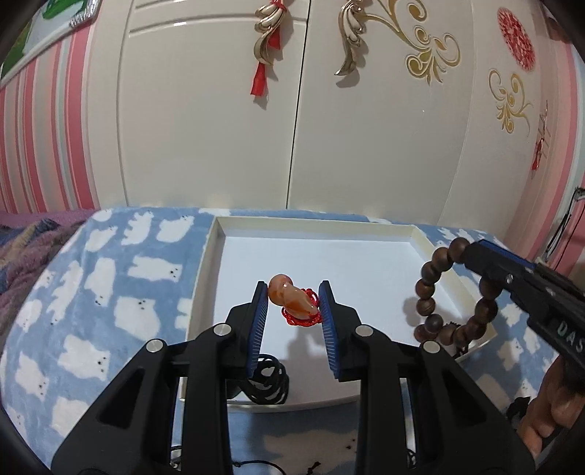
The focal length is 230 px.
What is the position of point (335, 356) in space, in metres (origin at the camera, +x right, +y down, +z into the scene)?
(0.016, 0.044, 0.071)

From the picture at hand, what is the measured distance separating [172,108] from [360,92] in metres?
0.309

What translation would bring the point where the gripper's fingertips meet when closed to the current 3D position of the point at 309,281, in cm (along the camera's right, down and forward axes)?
(2.2, 2.4, 13.5)

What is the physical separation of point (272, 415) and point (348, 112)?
0.406 metres

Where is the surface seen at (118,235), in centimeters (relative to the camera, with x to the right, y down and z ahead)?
(-27.0, 0.4, 27.5)

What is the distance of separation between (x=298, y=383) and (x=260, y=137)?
33.7 centimetres

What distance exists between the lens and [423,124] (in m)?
0.350

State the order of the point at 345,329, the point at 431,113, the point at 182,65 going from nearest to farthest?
the point at 345,329 → the point at 182,65 → the point at 431,113

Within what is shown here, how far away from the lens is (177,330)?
0.181 metres

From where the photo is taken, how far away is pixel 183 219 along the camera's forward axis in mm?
334

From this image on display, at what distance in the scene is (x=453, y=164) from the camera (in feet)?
1.343

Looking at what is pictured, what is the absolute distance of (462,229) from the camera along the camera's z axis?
18.17 inches

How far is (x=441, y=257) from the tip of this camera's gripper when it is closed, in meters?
0.111

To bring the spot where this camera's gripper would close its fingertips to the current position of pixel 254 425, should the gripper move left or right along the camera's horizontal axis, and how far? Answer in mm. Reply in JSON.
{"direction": "left", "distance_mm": 28}

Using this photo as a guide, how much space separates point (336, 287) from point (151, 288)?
21.8 centimetres

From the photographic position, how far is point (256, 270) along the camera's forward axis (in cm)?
27.0

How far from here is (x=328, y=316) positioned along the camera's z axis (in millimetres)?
91

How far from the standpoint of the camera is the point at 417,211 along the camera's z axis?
0.461 m

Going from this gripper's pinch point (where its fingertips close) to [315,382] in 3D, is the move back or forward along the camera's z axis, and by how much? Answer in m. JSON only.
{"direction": "forward", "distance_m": 0.032}

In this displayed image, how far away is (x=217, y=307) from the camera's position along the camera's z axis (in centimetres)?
21.6

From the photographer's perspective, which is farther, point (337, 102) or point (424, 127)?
point (424, 127)

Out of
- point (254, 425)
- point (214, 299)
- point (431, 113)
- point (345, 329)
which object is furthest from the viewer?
point (431, 113)

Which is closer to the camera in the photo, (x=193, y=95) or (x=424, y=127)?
(x=193, y=95)

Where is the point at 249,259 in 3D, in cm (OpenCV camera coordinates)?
(-5.4, 3.4, 28.4)

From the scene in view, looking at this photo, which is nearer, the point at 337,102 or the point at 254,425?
the point at 254,425

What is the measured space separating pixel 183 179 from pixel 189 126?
0.308 ft

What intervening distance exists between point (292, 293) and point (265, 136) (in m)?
0.295
